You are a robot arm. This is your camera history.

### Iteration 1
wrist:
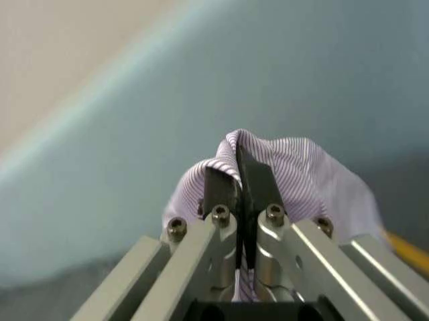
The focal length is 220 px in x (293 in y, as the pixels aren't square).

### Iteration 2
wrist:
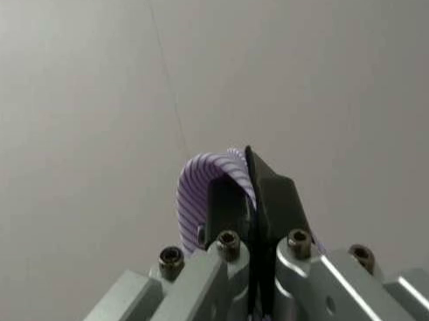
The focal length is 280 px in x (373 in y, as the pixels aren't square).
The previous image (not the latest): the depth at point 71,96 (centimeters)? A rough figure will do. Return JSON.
{"estimate_cm": 66}

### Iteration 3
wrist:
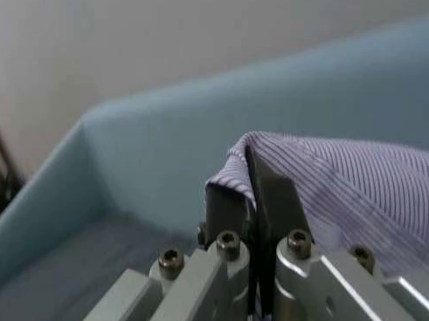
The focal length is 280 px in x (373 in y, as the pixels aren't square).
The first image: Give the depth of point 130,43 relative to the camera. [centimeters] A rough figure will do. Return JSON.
{"estimate_cm": 56}

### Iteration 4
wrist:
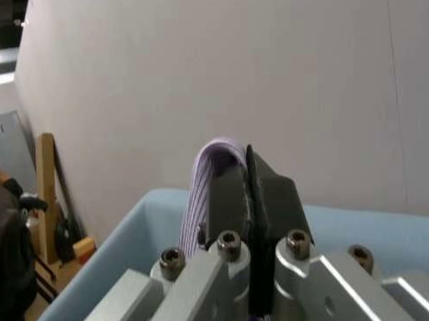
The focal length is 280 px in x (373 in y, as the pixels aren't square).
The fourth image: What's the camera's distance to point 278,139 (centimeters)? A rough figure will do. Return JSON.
{"estimate_cm": 84}
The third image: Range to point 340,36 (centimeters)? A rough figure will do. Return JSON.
{"estimate_cm": 58}
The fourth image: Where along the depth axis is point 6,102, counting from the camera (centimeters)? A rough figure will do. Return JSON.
{"estimate_cm": 406}
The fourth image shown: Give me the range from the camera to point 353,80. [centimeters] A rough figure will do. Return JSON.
{"estimate_cm": 64}
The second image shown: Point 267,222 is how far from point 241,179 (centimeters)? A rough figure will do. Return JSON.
{"estimate_cm": 3}
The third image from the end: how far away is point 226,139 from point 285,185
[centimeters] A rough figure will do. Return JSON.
{"estimate_cm": 48}
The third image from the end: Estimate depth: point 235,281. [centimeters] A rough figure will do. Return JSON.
{"estimate_cm": 9}
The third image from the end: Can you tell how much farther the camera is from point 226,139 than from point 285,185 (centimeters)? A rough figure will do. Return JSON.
{"estimate_cm": 48}
